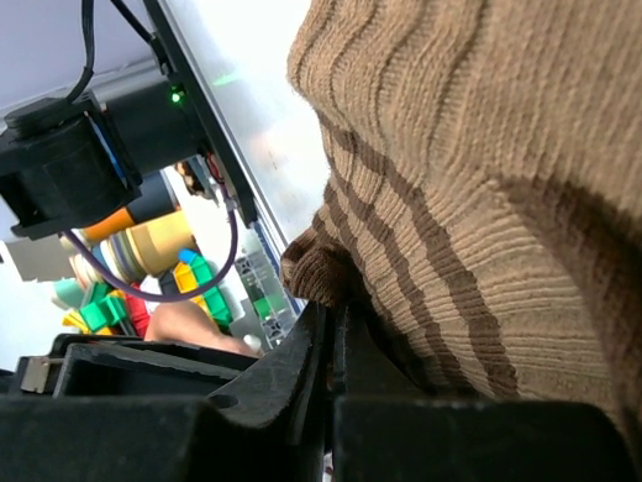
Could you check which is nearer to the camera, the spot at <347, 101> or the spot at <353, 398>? The spot at <353, 398>
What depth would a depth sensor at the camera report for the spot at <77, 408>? Roughly 3.5 centimeters
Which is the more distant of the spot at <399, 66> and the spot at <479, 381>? The spot at <479, 381>
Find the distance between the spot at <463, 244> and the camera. Roughly 7.3 centimeters
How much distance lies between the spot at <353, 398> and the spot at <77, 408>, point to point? Roughly 1.9 centimeters
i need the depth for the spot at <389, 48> Roughly 6.9 centimeters
